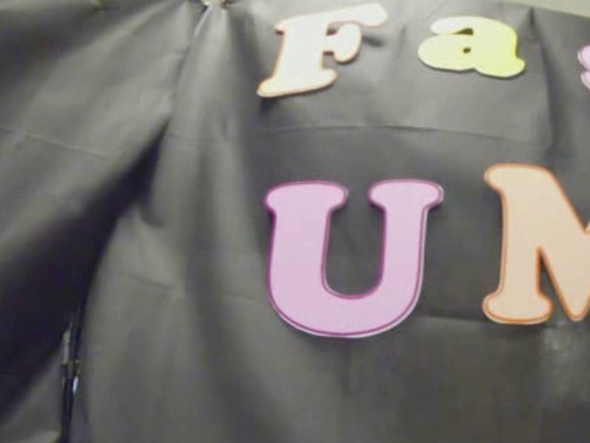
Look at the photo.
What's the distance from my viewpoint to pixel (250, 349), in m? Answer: 0.731 m
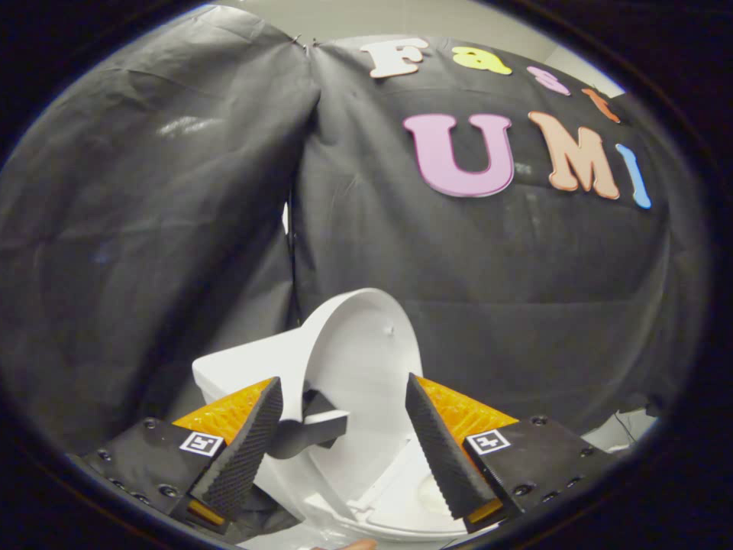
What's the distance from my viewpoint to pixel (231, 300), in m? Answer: 0.469 m
